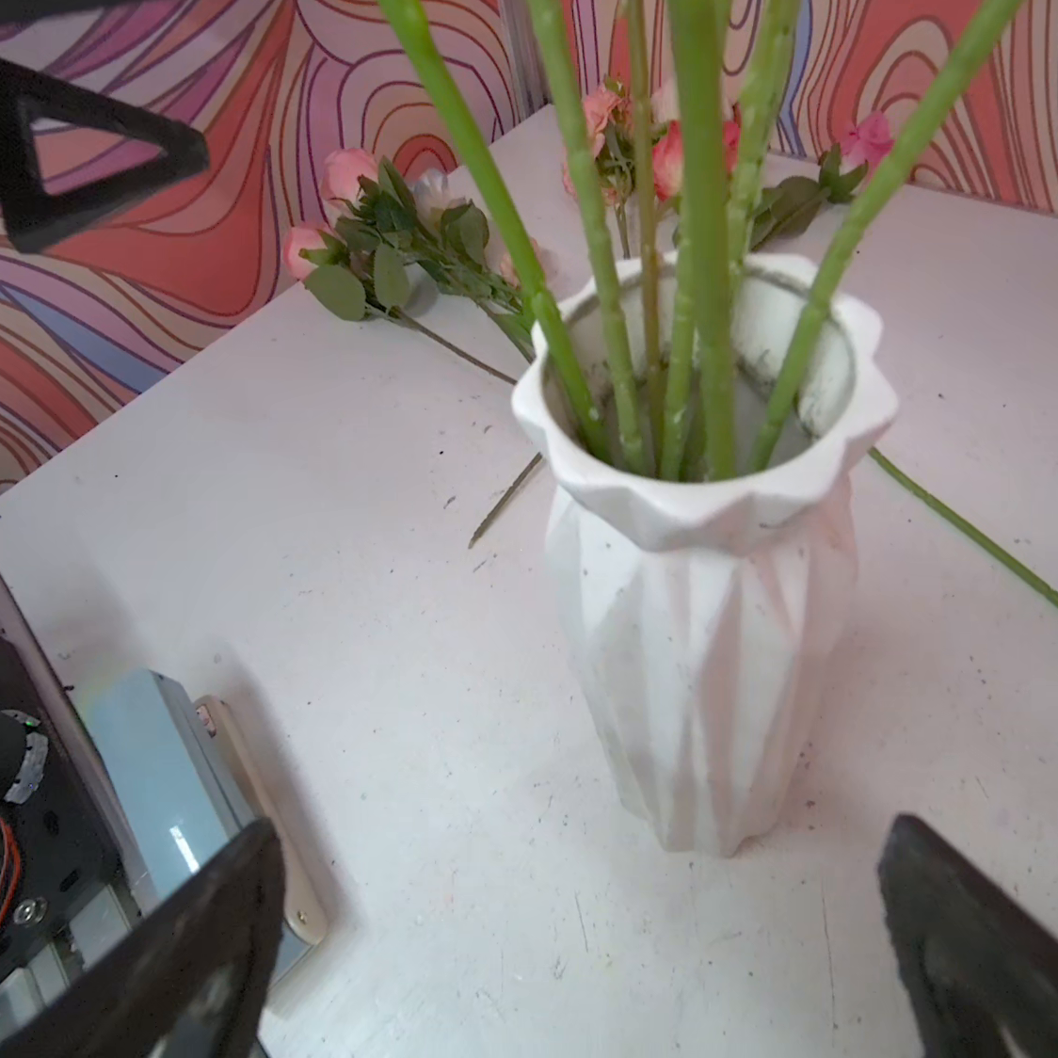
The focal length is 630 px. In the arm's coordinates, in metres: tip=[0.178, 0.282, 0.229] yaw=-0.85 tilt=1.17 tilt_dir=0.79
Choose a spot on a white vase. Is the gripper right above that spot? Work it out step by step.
White vase: at (699, 577)
Spot straight below the gripper: (653, 984)
Error right in the picture ≈ 0.027 m
Error up in the picture ≈ 0.046 m
Picture right, in the arm's axes = (cos(yaw), sin(yaw)) = (cos(-0.85), sin(-0.85)) = (0.660, -0.751)
Picture up, in the arm's axes = (-sin(yaw), cos(yaw)) = (0.751, 0.660)
Move = error right × picture right + error up × picture up = 0.027 × (0.660, -0.751) + 0.046 × (0.751, 0.660) = (0.052, 0.010) m
New position = tip + move = (0.178, 0.282) + (0.052, 0.010) = (0.230, 0.292) m
Distance to move = √(0.052² + 0.010²) = 0.053 m
Lined up (within 0.02 m)? 0.053 ≥ 0.02, so no
